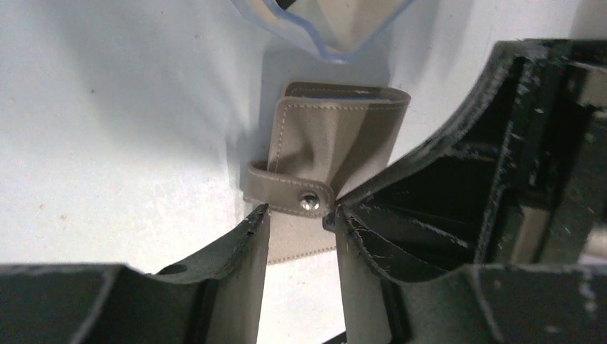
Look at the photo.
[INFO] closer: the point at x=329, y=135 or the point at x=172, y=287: the point at x=172, y=287
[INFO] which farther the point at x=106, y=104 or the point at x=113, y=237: the point at x=113, y=237
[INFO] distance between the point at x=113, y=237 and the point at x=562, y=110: 178 mm
